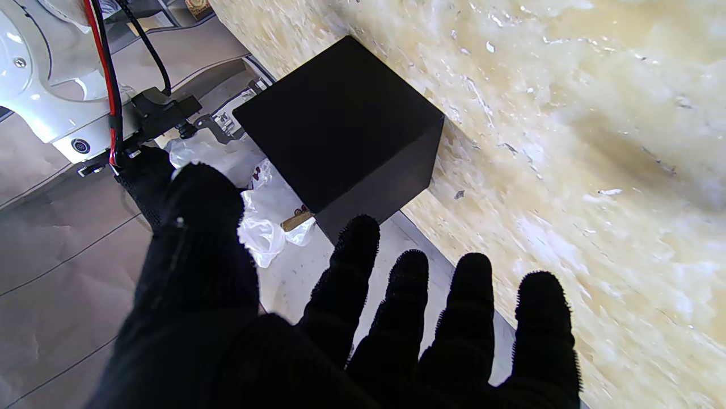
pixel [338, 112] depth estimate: 29.0 cm
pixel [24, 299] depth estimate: 58.8 cm
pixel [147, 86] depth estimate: 80.2 cm
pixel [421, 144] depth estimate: 28.8 cm
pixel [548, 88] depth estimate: 17.8 cm
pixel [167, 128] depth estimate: 26.7 cm
